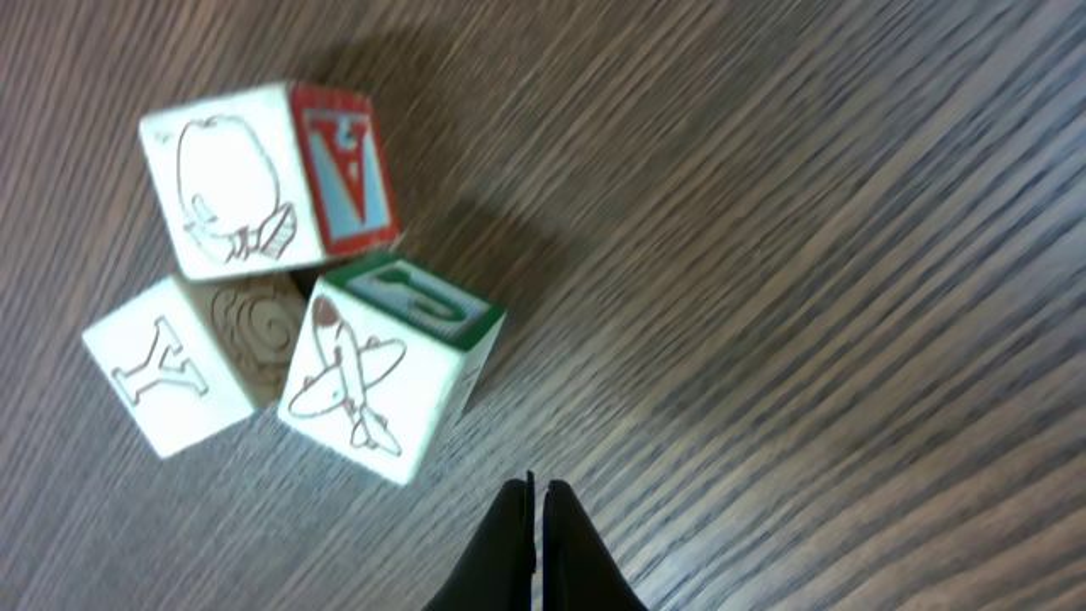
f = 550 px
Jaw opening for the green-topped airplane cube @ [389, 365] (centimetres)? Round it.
3
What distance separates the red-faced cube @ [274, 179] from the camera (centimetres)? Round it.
9
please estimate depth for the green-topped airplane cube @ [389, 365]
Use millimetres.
97
